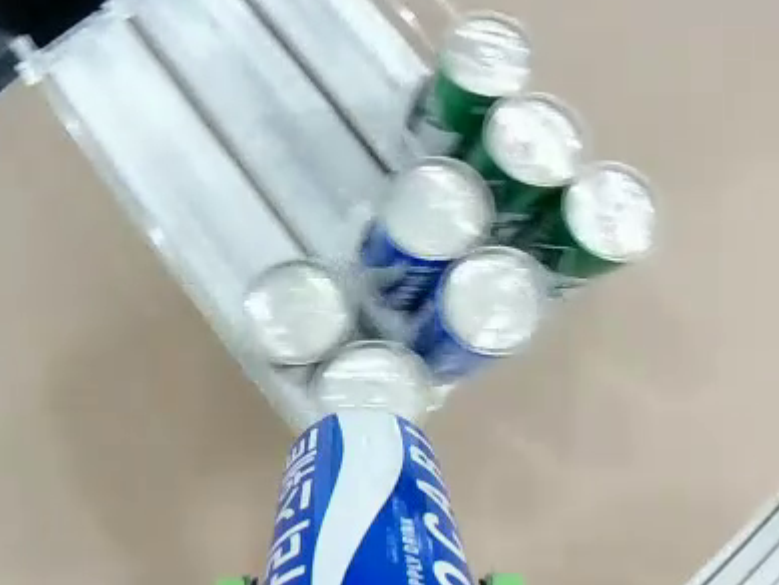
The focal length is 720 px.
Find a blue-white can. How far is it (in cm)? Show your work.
Position in the image: (483, 315)
Edges: (456, 263), (501, 354)
Apparent size = √((501 − 456)² + (354 − 263)²) = 102 px
Actual size ≈ 4.7 cm
Depth = focal length × actual size ÷ apparent size = 720 × 4.7 ÷ 102 = 33.2 cm
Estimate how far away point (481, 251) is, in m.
0.327
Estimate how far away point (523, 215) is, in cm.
37.4
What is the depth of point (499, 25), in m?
0.340
